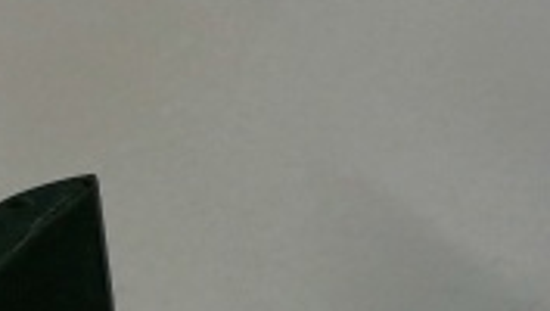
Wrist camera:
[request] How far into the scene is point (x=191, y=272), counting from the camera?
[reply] The depth is 16.6 centimetres.
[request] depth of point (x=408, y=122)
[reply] It's 17.1 centimetres away.
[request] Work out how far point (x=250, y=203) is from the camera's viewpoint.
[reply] The camera is 17.3 centimetres from point (x=250, y=203).
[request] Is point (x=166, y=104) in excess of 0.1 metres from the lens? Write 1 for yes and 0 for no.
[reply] 1
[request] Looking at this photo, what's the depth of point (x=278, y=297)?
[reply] Roughly 15.4 centimetres.
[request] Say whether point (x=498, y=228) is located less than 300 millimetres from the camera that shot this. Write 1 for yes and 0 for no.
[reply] 1
